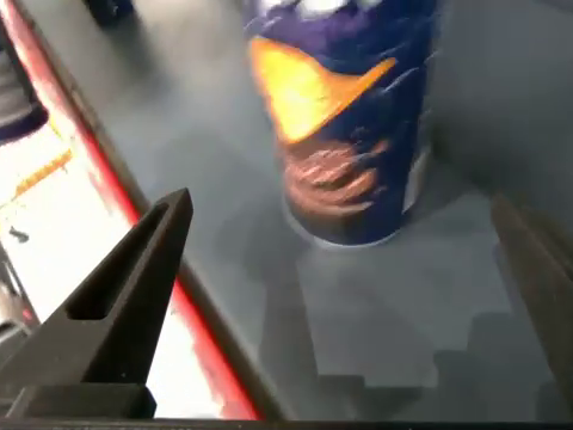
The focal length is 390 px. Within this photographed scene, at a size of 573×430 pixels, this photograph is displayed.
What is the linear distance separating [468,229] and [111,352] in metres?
0.155

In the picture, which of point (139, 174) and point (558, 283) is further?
point (139, 174)

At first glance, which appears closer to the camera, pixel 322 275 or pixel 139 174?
pixel 322 275

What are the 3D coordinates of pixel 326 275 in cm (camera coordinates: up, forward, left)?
(-2.8, 17.8, -1.9)

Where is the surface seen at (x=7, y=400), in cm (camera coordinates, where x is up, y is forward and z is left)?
(-3.0, 6.5, 4.4)

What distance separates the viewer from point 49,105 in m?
0.290

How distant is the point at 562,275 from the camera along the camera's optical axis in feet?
0.269

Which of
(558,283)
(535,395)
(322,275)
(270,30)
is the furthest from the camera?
(322,275)

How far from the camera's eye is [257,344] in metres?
0.167

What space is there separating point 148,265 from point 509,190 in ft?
0.552

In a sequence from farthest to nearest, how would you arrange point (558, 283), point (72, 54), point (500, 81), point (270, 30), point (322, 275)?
point (72, 54) > point (500, 81) > point (322, 275) > point (270, 30) > point (558, 283)

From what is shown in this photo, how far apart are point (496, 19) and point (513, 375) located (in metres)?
0.225

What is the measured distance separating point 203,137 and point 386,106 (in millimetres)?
146

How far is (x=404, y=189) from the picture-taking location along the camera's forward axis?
0.516 feet

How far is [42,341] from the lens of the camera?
0.075 metres

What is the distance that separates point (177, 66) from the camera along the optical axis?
0.281m

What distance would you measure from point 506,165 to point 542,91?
59mm

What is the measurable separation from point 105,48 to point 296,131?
9.82 inches

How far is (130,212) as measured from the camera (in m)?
0.219

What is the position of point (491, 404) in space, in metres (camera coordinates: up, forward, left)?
(-0.070, 0.138, -0.076)

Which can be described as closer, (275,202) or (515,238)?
(515,238)

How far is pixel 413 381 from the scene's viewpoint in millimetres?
147

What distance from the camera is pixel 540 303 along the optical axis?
9.1cm
